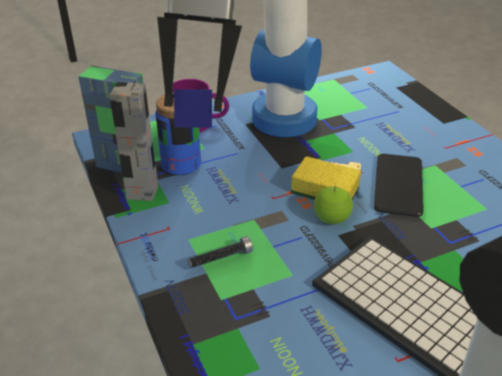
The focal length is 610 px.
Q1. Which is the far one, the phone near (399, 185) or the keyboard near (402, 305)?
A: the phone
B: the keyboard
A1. A: the phone

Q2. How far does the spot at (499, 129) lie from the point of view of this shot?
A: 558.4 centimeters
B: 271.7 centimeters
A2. B: 271.7 centimeters

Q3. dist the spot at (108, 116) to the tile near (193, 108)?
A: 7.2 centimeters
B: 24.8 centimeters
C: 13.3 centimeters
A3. B: 24.8 centimeters

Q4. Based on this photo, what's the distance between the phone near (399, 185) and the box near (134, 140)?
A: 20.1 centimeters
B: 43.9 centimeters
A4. B: 43.9 centimeters

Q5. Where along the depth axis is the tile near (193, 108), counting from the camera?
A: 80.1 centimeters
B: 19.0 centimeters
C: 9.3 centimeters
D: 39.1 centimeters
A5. A: 80.1 centimeters

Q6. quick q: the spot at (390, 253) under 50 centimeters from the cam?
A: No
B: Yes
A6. A: No

